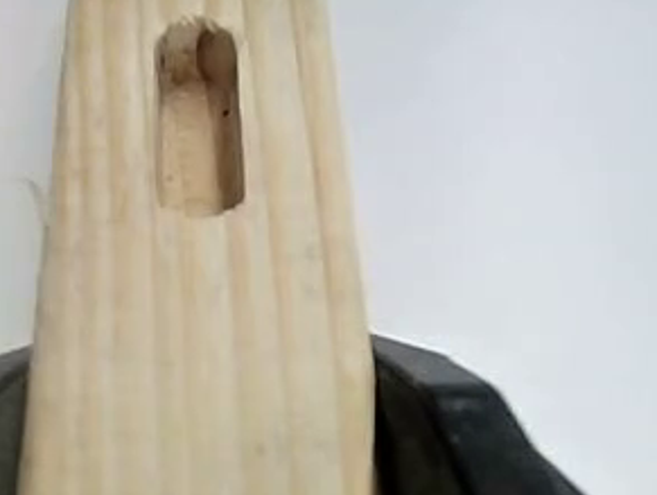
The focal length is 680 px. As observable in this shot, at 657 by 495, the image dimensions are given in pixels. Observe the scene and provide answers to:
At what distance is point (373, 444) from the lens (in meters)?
0.076

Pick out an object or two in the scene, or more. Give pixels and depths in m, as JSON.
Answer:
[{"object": "loose leg", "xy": [190, 297], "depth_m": 0.076}]

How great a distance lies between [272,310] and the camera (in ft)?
0.250

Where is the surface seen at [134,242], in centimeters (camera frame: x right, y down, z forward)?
(-2.3, -0.1, 7.9)

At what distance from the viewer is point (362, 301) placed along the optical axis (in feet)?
0.260

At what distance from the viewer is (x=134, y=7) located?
0.096 metres

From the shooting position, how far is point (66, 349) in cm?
7.3

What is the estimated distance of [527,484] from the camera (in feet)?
0.209

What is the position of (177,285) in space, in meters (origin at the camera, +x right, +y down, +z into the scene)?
(-0.017, 0.004, 0.076)

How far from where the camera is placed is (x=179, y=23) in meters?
0.096

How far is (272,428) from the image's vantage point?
0.070m

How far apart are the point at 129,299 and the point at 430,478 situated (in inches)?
1.46

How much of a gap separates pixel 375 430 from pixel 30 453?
0.038 m
